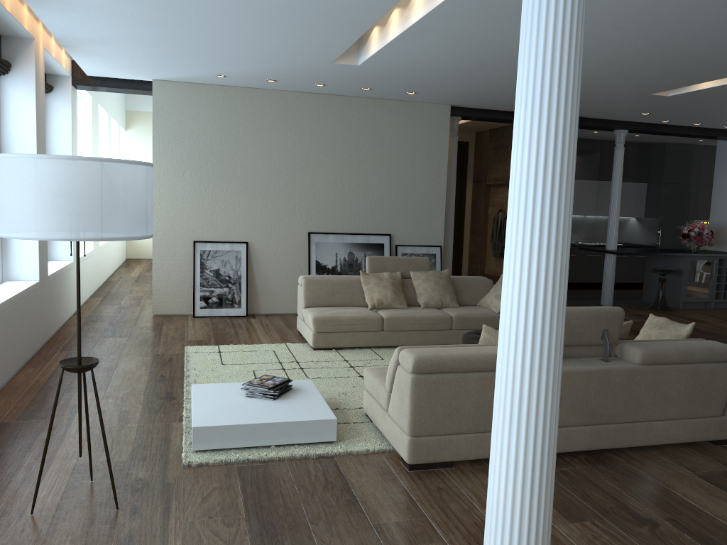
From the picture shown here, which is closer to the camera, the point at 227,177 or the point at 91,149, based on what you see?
the point at 227,177

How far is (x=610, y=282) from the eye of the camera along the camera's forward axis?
34.4 feet

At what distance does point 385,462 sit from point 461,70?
443 cm

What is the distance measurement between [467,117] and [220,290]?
4449 millimetres

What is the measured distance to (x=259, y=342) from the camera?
6.91 meters

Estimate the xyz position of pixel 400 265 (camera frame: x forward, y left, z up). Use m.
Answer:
(7.43, -0.43, 0.08)

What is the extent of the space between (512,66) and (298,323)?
11.9ft

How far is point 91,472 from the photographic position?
3427 millimetres

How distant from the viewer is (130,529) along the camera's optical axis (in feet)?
9.75

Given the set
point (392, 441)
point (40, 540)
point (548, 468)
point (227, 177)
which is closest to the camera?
point (548, 468)

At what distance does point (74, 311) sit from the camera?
8158mm

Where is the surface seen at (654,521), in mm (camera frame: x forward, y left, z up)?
(3233, -1493, -1282)

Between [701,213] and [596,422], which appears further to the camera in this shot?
[701,213]

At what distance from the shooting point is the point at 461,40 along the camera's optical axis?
5.44 m

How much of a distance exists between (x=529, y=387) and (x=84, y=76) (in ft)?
25.9

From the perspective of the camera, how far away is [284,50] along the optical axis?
605 cm

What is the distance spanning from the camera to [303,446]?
3996 mm

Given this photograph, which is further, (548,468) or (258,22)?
(258,22)

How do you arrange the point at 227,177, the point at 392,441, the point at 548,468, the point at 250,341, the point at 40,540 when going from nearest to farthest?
the point at 548,468, the point at 40,540, the point at 392,441, the point at 250,341, the point at 227,177

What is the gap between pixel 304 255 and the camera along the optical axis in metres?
8.63

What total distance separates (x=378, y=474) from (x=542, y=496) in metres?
2.11

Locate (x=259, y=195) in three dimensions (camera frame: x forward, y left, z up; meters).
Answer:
(8.37, 1.38, 1.02)

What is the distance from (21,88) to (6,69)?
20cm
